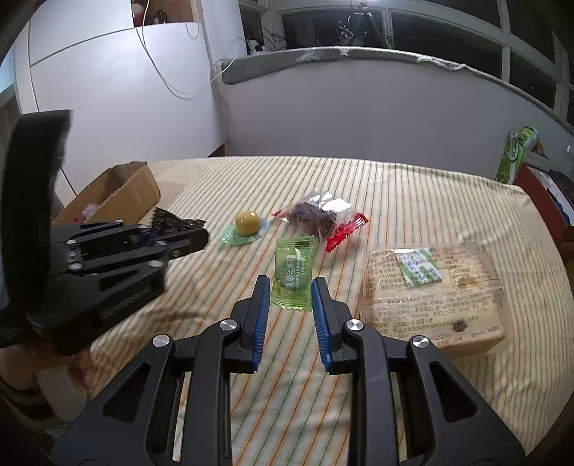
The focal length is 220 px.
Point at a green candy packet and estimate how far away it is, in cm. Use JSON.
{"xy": [296, 253], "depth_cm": 13.0}
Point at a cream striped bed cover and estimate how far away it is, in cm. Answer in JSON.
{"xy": [290, 411], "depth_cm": 10.3}
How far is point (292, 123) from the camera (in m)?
0.708
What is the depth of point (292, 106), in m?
0.661
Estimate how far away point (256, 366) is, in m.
0.065
